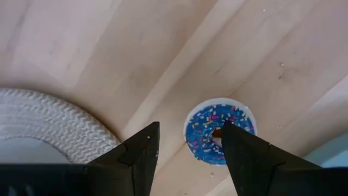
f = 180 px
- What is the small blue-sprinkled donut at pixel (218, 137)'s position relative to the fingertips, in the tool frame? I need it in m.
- Right by 0.018 meters / down by 0.008 meters / forward by 0.004 meters
